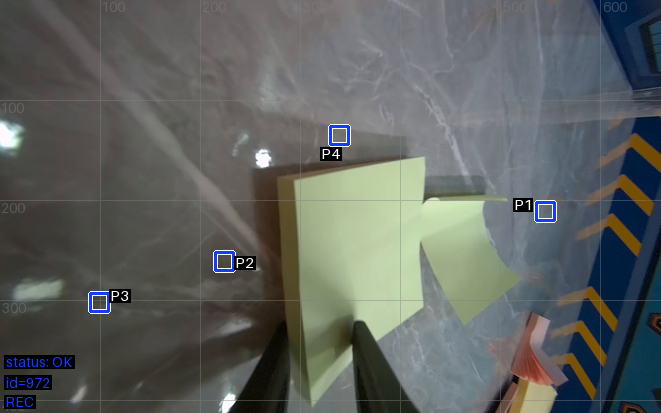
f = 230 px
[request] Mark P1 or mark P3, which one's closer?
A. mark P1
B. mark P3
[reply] B
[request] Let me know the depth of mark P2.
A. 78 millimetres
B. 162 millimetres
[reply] A
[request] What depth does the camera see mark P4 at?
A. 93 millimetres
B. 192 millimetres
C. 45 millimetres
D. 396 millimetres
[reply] A
